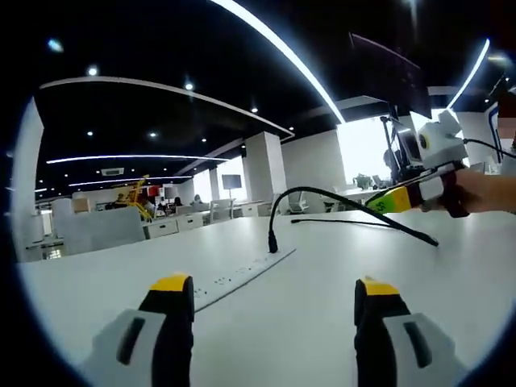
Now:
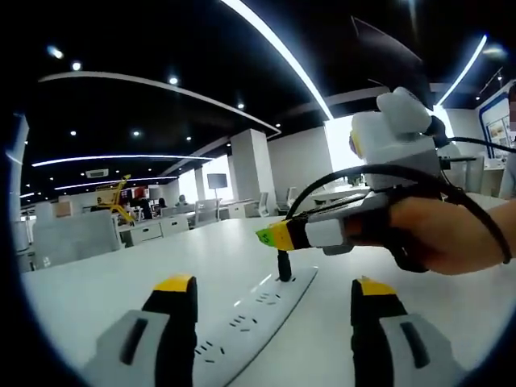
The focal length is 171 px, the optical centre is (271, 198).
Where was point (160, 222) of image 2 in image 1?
[177, 220]
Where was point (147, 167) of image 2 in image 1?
[163, 166]
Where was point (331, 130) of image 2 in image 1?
[343, 133]
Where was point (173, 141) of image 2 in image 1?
[188, 142]
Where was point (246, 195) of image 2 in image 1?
[259, 196]
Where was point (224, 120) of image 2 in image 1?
[238, 123]
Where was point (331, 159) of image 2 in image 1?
[343, 161]
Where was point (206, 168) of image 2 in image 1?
[221, 168]
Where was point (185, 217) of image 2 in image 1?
[200, 215]
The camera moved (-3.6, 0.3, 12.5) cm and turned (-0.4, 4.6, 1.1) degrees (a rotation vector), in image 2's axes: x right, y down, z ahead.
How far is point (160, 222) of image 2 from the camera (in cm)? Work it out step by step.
In image 1: (177, 220)
Lens distortion: too large to triangulate
Depth by eye ≈ 173.7 cm
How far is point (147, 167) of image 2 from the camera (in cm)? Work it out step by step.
In image 1: (163, 166)
Lens distortion: too large to triangulate
Depth by eye ≈ 496.9 cm
